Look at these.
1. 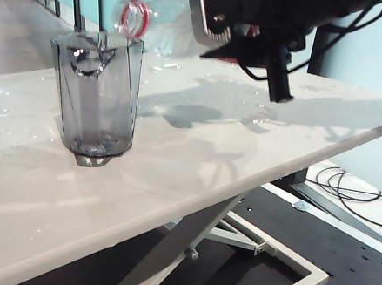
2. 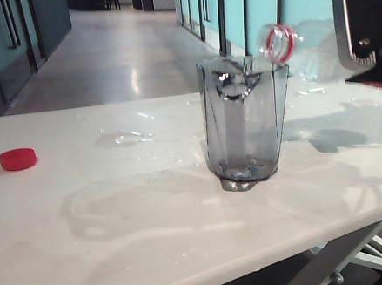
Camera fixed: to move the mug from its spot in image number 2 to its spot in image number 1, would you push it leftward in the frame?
Yes
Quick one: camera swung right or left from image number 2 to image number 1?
Right
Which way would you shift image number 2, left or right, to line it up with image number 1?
Left
